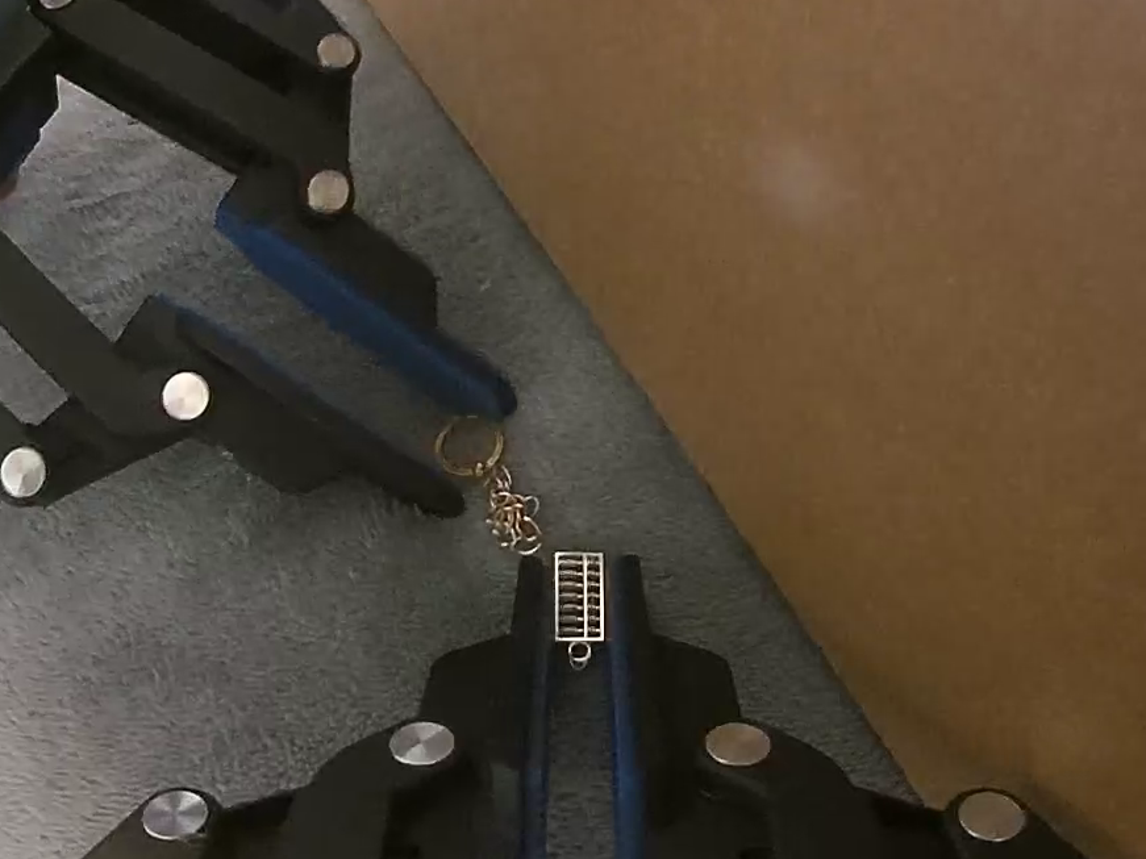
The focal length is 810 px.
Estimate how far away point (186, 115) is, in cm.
11.4
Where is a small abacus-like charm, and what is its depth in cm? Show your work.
Pixel: (580, 600)
Opposite edges: (580, 553), (580, 668)
Size in the image = 668 - 553 = 115 px
Physical size ≈ 1.7 cm
Distance from the camera = focal length · physical size / size in the image = 810 · 1.7 / 115 = 12.0 cm
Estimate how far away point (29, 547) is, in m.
0.118
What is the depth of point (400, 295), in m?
0.130
